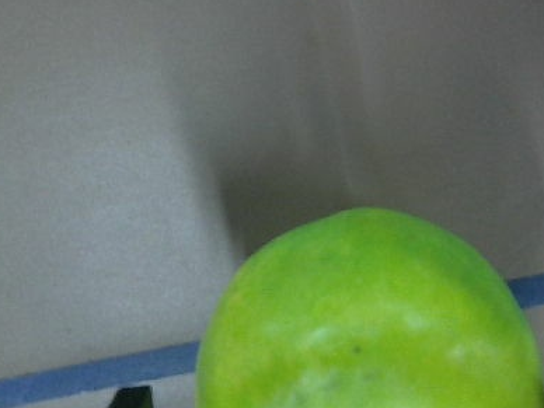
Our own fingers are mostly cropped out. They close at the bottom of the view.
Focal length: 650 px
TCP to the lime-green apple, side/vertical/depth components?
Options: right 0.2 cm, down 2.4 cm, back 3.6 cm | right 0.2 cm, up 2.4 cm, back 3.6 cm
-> right 0.2 cm, up 2.4 cm, back 3.6 cm
